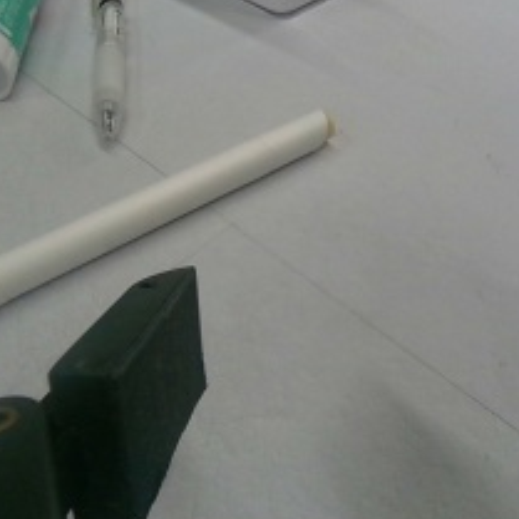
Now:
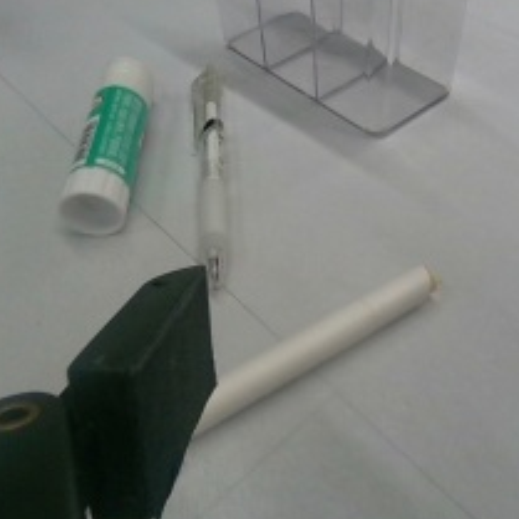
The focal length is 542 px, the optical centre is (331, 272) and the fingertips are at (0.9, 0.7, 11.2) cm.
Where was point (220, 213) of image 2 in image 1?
[116, 74]
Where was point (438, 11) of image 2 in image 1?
out of view
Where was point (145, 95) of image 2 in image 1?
out of view
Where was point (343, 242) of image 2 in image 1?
[244, 102]
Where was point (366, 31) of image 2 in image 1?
out of view
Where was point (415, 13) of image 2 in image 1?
out of view
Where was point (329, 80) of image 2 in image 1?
out of view
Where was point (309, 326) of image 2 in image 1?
[201, 162]
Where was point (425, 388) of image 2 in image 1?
[323, 219]
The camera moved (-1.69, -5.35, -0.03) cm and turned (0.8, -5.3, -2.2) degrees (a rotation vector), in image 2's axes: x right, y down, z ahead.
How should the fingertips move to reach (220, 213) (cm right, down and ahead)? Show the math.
Match in image 1: (116, 74)
Lens distortion: small
Corrected for the turn = (116, 74) rotated by (-0.8, 5.3, 2.2) degrees = (180, 82)
Parallax in y = 82 - 213 = -131 px
Pixels from centre = 82 - 272 = -190 px
Depth = (focal length * move down - pixels from centre * move ahead) / parallax = (542 * (-5.35) - (-190) * (-0.03)) / (-131) = (-2899.7 - 5.7) / (-131) = -2905.4 / (-131) = 22.2 cm
Right of the camera = (x - centre x) * depth / focal length = (220 - 331) * 22.2 / 542 = -4.5 cm
Down from the camera = (y - centre y) * depth / focal length = (213 - 272) * 22.2 / 542 = -2.4 cm
Offset = (right, down, depth) - fingertips = (-4.5, -2.4, 22.2) - (0.9, 0.7, 11.2) = (-5.4, -3.1, 11.0) cm
Between the fingers? no
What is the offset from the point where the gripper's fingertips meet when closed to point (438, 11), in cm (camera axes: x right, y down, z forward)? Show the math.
Match in image 1: out of view, so can't triangulate
Depth by eye ~ 23.1 cm
Right of the camera = (x - centre x) * depth / focal length = (438 - 331) * 23.1 / 542 = 4.6 cm
Down from the camera = (y - centre y) * depth / focal length = (11 - 272) * 23.1 / 542 = -11.1 cm
Offset = (right, down, depth) - fingertips = (4.6, -11.1, 23.1) - (0.9, 0.7, 11.2) = (3.7, -11.8, 11.9) cm
Between the fingers? no
